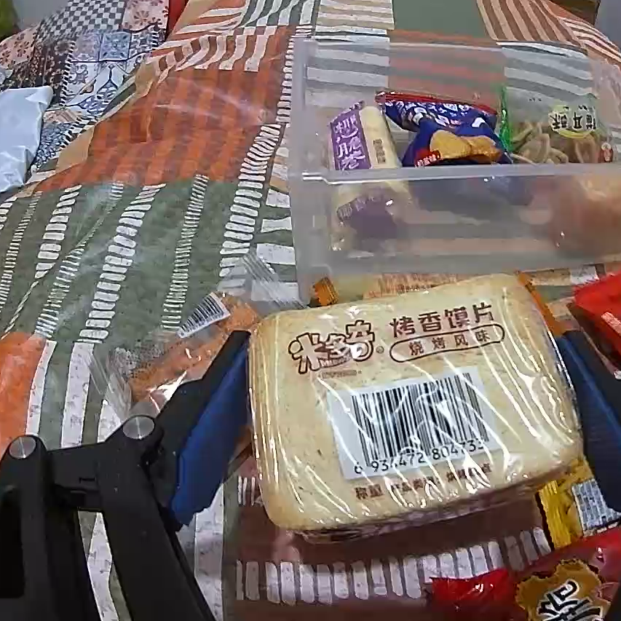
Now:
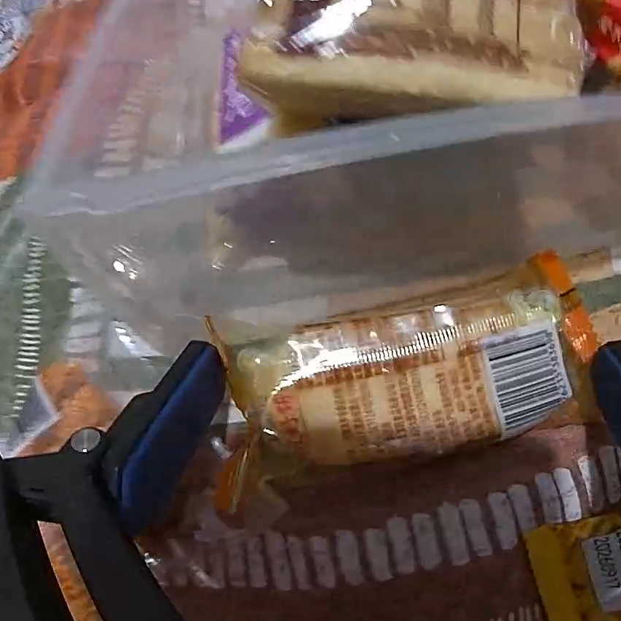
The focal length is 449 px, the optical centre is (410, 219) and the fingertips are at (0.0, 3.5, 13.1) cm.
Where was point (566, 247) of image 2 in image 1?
[540, 265]
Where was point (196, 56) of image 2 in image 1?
[305, 128]
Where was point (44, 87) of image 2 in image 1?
[167, 129]
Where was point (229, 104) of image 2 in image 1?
[347, 152]
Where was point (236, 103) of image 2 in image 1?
[350, 155]
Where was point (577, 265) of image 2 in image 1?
[547, 276]
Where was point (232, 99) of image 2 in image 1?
[346, 153]
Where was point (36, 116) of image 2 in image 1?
[175, 147]
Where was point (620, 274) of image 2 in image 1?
[574, 284]
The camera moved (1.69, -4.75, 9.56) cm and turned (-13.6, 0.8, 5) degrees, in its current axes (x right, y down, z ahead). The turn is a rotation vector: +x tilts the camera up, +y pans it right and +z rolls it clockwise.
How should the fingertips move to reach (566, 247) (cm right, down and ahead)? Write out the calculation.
Match in image 1: (540, 265)
Lens distortion: small
Corrected for the turn = (540, 265) rotated by (13.6, -0.8, -5) degrees = (533, 147)
Shift in y = 147 − 247 = -100 px
Pixels from centre = 147 − 219 = -72 px
Depth = (focal length × move down − pixels from centre × move ahead) / shift = (449 × (-4.75) − (-72) × 9.56) / (-100) = (-2132.75 − (-688.32)) / (-100) = -1444.43 / (-100) = 14.4 cm
Right of the camera ≈ 5.3 cm
Down from the camera ≈ 0.9 cm
Offset = (right, down, depth) − fingertips = (5.3, 0.9, 14.4) − (0.0, 3.5, 13.1) = (5.3, -2.6, 1.3) cm
Would closing now pinch that exact spot? no
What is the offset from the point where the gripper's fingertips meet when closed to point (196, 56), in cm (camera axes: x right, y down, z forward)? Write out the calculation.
Match in image 1: (305, 128)
Lens distortion: too large to triangulate
Estimated depth ≈ 18.9 cm
Right of the camera ≈ -10.4 cm
Down from the camera ≈ -7.9 cm
Offset = (right, down, depth) − fingertips = (-10.4, -7.9, 18.9) − (0.0, 3.5, 13.1) = (-10.4, -11.4, 5.8) cm
Would closing now pinch that exact spot? no
